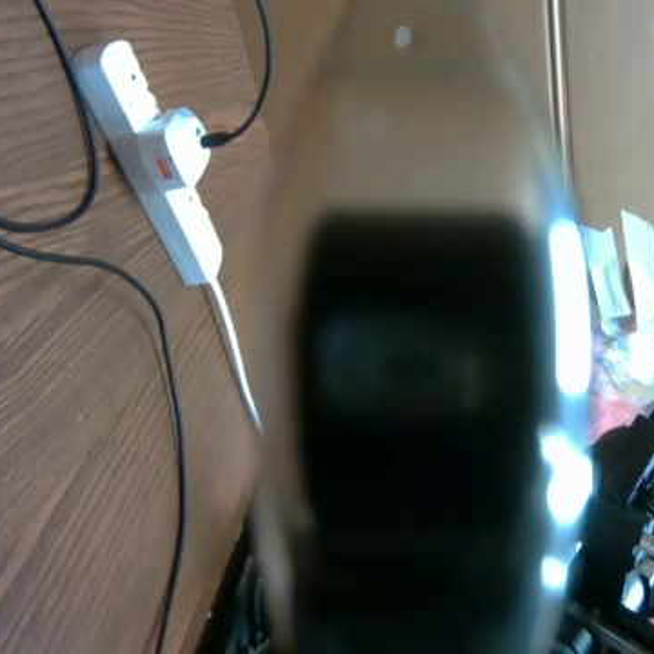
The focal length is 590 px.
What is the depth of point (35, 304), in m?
0.345
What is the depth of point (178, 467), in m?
0.483
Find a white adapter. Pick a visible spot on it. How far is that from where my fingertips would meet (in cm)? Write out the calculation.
Where the fingertips would meet: at (409, 537), depth ≈ 9.5 cm
White adapter: at (153, 138), depth ≈ 44.0 cm
Ahead = object depth − fingertip depth = 44.0 − 9.5 = 34.5 cm
Right of the fingertips ≈ -19.6 cm
Down from the fingertips ≈ -17.6 cm
Distance = √(ahead² + right² + down²) = √(34.5² + (-19.6)² + (-17.6)²) = 43.4 cm
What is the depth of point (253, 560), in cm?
7.2
